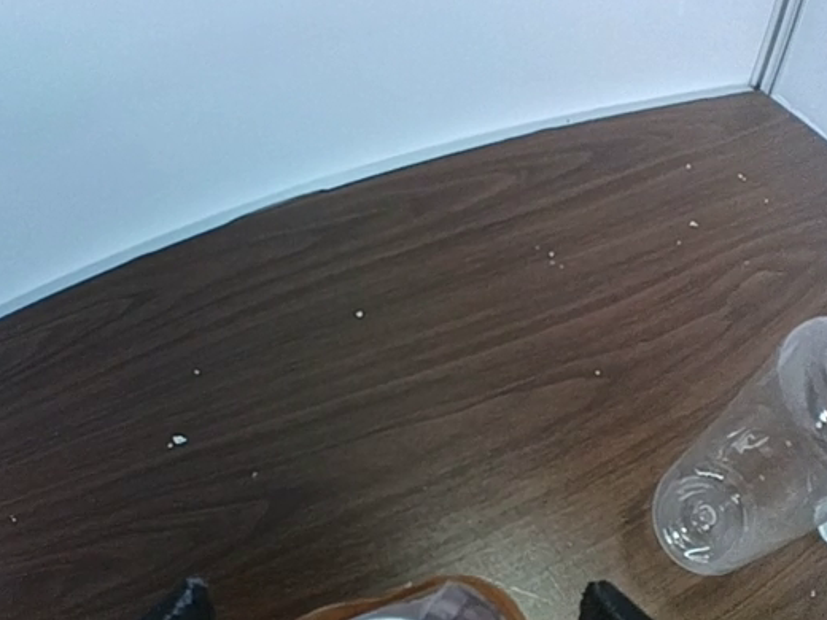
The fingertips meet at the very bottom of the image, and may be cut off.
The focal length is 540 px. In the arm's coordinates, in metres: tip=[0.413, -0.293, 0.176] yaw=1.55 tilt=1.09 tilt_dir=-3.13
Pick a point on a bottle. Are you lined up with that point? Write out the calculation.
Bottle: at (788, 465)
Where the gripper would land if it went straight down: (396, 614)
Gap right in the picture ≈ 0.133 m
Gap up in the picture ≈ 0.042 m
Picture right, in the arm's axes = (cos(yaw), sin(yaw)) = (cos(1.55), sin(1.55)) = (0.021, 1.000)
Picture up, in the arm's axes = (-sin(yaw), cos(yaw)) = (-1.000, 0.021)
Move = gap right × picture right + gap up × picture up = 0.133 × (0.021, 1.000) + 0.042 × (-1.000, 0.021) = (-0.039, 0.134) m
Goal = tip + move = (0.413, -0.293) + (-0.039, 0.134) = (0.374, -0.159) m
Distance to move = √((-0.039)² + 0.134²) = 0.140 m
Lined up (within 0.02 m)? 0.140 ≥ 0.02, so no
